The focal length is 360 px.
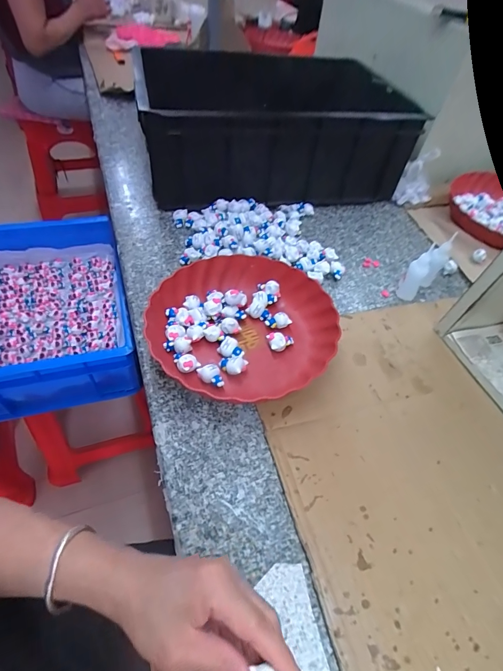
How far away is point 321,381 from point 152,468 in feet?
2.557

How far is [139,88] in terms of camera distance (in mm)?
616

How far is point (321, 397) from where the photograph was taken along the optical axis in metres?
0.447

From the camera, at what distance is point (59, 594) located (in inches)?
10.44

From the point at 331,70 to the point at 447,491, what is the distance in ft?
2.606

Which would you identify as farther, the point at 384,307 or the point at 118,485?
the point at 118,485

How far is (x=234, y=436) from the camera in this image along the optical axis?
41.3 cm

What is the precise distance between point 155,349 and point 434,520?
0.354 meters

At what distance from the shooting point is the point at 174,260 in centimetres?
58.8

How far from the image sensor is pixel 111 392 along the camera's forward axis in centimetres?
69.0

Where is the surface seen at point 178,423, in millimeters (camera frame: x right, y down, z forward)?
(-85, 102, 416)

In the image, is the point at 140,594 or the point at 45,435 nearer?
the point at 140,594

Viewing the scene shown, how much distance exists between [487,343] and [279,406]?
0.325m

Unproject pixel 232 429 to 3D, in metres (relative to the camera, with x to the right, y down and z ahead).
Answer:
(-0.022, 0.110, 0.418)

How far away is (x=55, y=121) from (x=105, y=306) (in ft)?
3.925

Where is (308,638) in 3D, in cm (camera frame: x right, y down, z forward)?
(4.8, 25.4, 30.0)

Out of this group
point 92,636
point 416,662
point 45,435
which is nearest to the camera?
point 416,662

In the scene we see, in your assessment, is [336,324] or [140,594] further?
[336,324]

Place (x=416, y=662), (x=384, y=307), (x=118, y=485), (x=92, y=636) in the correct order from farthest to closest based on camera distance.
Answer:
1. (x=118, y=485)
2. (x=384, y=307)
3. (x=92, y=636)
4. (x=416, y=662)

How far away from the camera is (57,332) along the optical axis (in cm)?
72.4

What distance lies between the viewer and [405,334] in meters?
0.529

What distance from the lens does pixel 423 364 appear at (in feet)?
1.632

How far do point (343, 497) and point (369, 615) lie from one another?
98 mm
